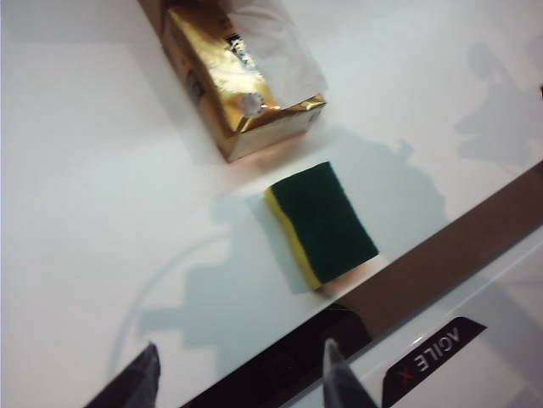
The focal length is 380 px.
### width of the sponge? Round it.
7 centimetres

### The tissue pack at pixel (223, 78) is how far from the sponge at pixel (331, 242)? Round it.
17 centimetres

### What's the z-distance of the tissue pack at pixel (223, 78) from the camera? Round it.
33 centimetres

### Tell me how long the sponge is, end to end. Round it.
10 centimetres

